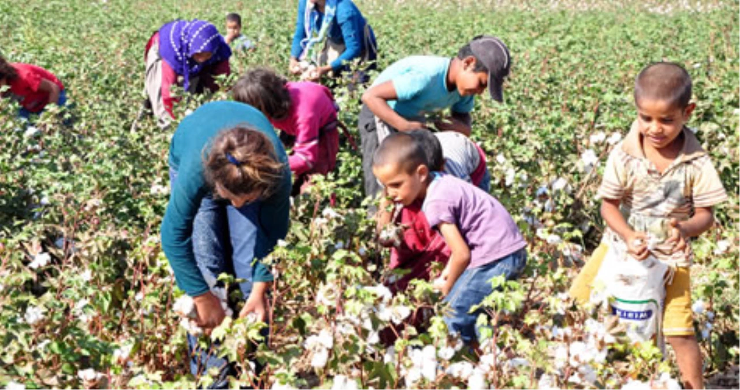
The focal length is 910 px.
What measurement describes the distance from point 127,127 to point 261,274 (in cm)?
303

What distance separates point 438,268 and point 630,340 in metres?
1.07

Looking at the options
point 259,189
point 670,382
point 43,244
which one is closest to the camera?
point 670,382

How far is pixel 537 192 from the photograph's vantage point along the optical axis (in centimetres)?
412

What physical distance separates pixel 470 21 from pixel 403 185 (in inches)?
512

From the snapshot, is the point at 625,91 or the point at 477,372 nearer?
the point at 477,372

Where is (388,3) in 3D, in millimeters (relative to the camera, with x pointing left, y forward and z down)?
(-462, 22453, -4703)

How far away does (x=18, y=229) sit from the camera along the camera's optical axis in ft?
12.4

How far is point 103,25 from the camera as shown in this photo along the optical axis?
1355cm

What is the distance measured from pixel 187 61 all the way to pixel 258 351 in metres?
3.48

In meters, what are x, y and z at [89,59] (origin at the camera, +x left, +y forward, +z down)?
(2.40, 7.79, -1.15)

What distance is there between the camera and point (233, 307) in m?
2.92

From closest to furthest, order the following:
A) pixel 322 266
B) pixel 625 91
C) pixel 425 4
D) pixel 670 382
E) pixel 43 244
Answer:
pixel 670 382, pixel 322 266, pixel 43 244, pixel 625 91, pixel 425 4

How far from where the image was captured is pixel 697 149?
9.41ft

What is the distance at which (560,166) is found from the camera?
190 inches

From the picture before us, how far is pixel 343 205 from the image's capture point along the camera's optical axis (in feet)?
11.9

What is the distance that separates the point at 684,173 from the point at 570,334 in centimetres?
99

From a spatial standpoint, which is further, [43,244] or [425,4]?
[425,4]

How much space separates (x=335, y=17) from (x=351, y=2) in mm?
142

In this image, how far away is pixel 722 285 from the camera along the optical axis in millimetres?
3361

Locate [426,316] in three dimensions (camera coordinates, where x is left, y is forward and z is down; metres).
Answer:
(-0.18, 2.92, 0.39)

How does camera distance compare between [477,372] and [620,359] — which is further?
[620,359]

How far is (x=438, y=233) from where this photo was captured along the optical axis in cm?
351
